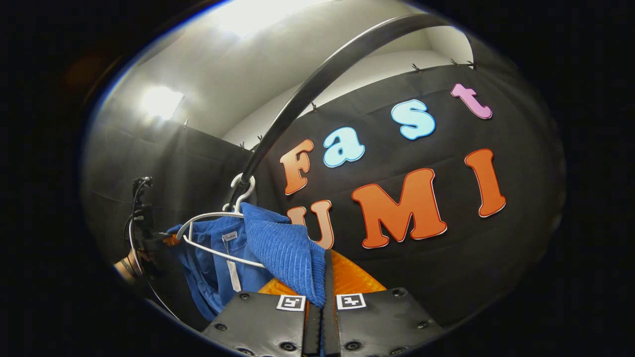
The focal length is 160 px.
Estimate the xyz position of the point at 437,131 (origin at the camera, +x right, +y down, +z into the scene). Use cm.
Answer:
(52.4, -25.7, 52.3)

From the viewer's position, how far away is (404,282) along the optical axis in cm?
49.7

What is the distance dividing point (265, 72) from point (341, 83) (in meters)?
1.045

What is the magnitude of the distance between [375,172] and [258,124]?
1.861 metres

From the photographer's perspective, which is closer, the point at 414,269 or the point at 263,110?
the point at 414,269

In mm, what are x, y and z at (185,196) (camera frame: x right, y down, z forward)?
(-756, 89, 662)

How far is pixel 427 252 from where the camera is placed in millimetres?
480

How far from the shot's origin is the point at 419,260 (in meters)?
0.491

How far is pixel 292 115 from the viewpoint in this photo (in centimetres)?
14.3

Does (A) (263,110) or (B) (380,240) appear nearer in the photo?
(B) (380,240)

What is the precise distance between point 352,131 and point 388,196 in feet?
1.441

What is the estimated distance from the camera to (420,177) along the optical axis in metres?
0.557

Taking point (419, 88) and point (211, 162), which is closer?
point (419, 88)

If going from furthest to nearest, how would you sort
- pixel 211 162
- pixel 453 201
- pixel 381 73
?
pixel 381 73
pixel 211 162
pixel 453 201

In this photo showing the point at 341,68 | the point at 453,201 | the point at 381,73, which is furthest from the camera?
the point at 381,73

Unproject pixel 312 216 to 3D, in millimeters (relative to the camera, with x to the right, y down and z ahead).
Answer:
(-34, 217, 870)

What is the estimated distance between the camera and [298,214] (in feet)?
3.046

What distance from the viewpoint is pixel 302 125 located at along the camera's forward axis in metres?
1.067

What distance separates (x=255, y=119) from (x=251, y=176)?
2185 mm

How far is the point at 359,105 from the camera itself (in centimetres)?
81.8

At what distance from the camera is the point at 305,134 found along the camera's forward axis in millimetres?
1025

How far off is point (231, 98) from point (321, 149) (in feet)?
6.432

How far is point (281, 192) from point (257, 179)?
0.310 m
